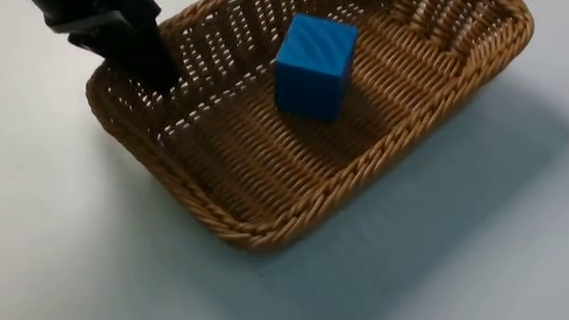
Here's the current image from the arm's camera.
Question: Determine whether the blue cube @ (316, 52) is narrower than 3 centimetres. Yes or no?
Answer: No

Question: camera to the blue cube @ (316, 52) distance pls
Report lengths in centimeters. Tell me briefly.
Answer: 46.1 centimetres, roughly.

